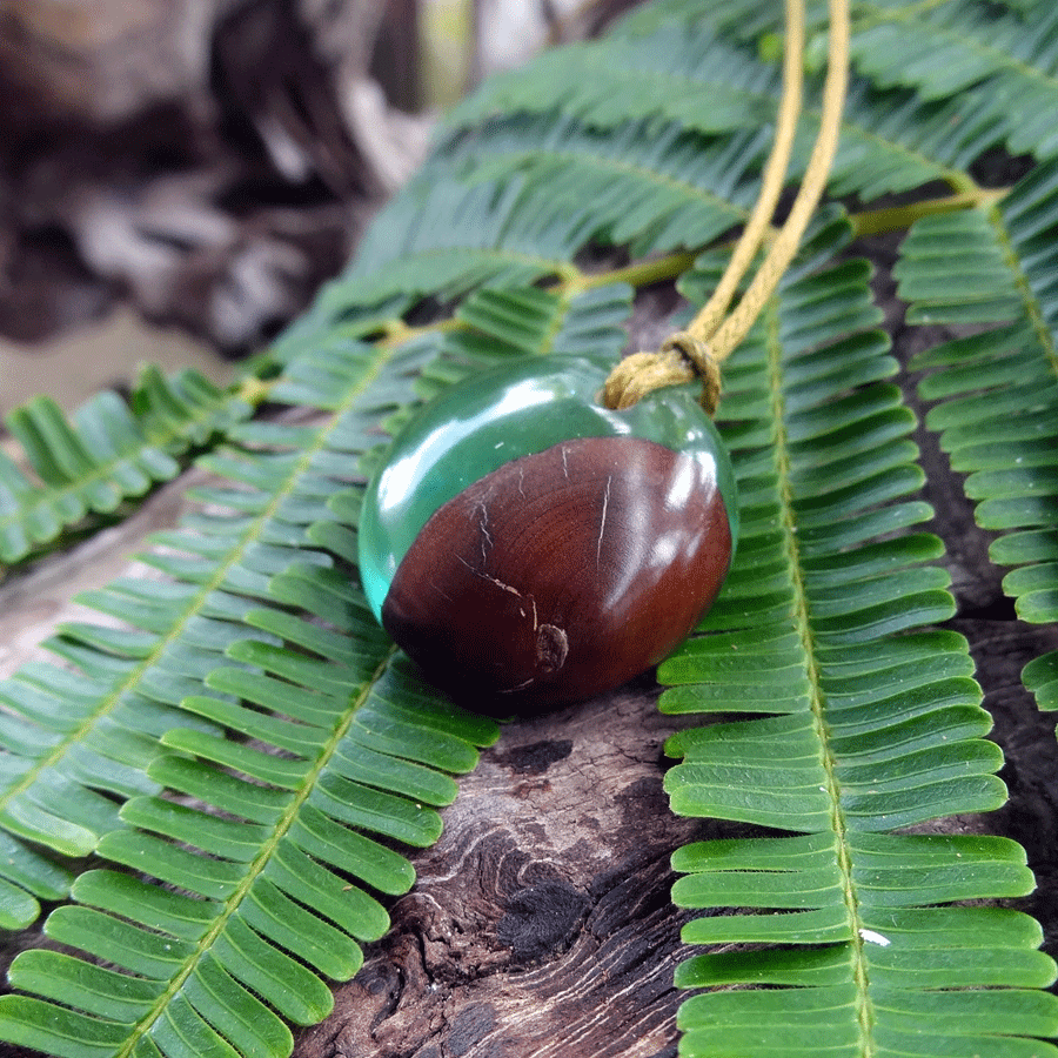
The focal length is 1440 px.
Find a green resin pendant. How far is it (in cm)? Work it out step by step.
Location: (547, 533)
Edges: (370, 603), (727, 462)
Size in the image = sqrt((727 - 370)^2 + (603 - 462)^2) = 384 px
Actual size ≈ 3.2 cm
Depth = focal length * actual size / size in the image = 1440 * 3.2 / 384 = 12.0 cm
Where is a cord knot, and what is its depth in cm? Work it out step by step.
Location: (664, 373)
Edges: (603, 386), (716, 361)
Size in the image = sqrt((716 - 603)^2 + (386 - 361)^2) = 116 px
Actual size ≈ 1.0 cm
Depth = focal length * actual size / size in the image = 1440 * 1.0 / 116 = 12.4 cm
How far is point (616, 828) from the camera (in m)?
0.124
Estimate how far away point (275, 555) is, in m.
0.142
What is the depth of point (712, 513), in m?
0.122
